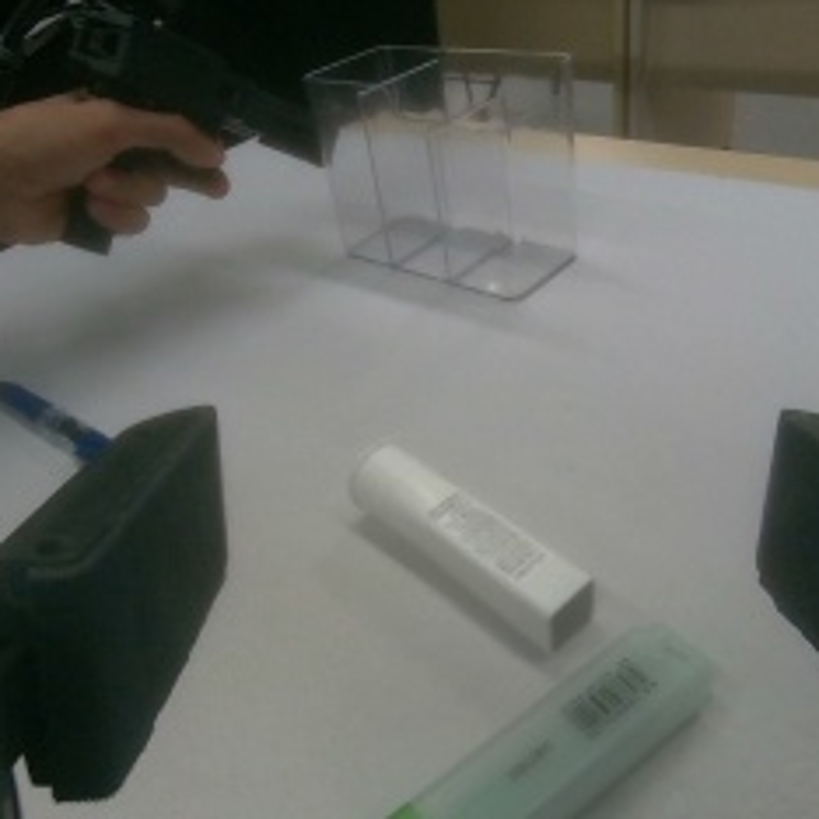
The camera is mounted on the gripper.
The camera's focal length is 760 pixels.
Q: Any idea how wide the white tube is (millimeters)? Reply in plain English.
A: Approximately 23 mm.
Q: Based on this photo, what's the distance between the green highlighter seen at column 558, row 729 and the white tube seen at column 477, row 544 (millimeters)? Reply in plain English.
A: approx 59 mm
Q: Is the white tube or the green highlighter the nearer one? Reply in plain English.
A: the green highlighter
